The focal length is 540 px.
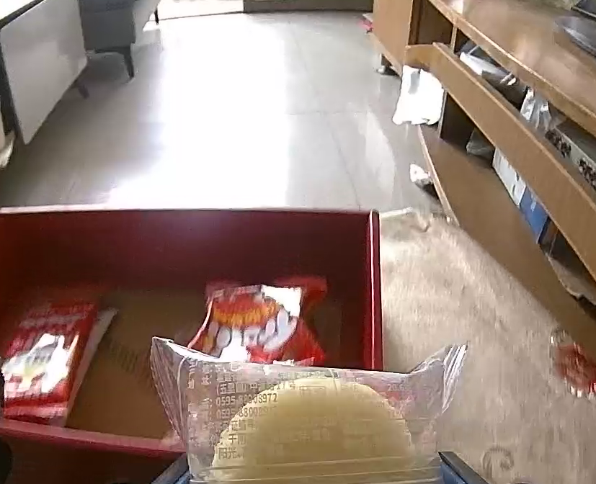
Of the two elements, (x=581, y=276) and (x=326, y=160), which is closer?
(x=581, y=276)

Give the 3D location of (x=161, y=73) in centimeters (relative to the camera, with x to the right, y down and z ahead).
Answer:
(-40.7, -51.7, 154.7)

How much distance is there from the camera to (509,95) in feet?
2.018

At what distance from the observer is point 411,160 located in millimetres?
1060

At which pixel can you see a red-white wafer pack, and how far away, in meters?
(45, 351), 0.272 meters

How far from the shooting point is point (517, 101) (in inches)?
23.60

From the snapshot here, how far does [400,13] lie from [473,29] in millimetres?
657

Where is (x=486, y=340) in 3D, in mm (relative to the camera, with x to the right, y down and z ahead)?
(115, 58, 313)

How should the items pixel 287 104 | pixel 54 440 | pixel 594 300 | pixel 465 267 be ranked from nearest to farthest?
pixel 54 440, pixel 465 267, pixel 594 300, pixel 287 104

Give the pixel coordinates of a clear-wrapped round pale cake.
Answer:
(315, 437)

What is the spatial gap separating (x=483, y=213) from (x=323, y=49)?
1.209 m

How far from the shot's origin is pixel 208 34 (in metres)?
1.925

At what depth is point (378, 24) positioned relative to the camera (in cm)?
139.3

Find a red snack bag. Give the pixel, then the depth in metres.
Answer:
[263,317], 0.264 metres

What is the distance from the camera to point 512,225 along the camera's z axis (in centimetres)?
67.6

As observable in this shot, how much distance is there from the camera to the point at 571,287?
56.4 cm

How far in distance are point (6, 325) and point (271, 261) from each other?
0.608 feet

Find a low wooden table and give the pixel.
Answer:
(477, 358)

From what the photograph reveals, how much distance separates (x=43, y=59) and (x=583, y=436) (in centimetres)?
118.3

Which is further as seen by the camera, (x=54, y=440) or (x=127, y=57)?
(x=127, y=57)

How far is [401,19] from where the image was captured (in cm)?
118.6
